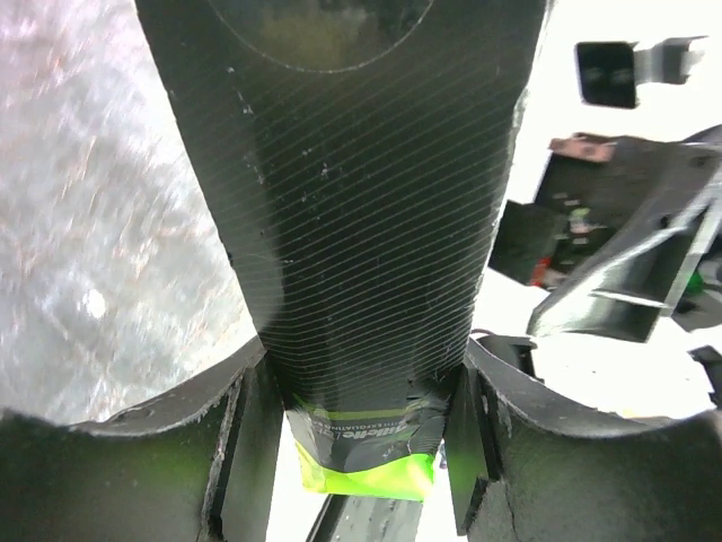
**Question:** Which of the two, the spot at (344, 322) or the spot at (103, 347), is further from the camera?
**Answer:** The spot at (103, 347)

**Question:** What's the depth of the spot at (156, 120) in this frame?
**Answer:** Roughly 34.6cm

**Question:** How far from the spot at (103, 347) is the spot at (670, 149)?
**Answer:** Roughly 32.8cm

**Question:** What's the depth of the spot at (670, 149) in this frame?
**Answer:** Roughly 22.2cm

**Question:** Depth of the spot at (527, 154) from the viewer?
**Answer:** Roughly 66.4cm

**Question:** i need the depth for the spot at (572, 116)
**Answer:** Roughly 63.3cm

**Question:** Based on this photo, what's the distance between the spot at (527, 154) and the spot at (10, 321)?
**Answer:** Roughly 64.4cm

**Question:** Between the spot at (156, 120) and the spot at (572, 116), what's the distance?
**Answer:** Roughly 55.5cm

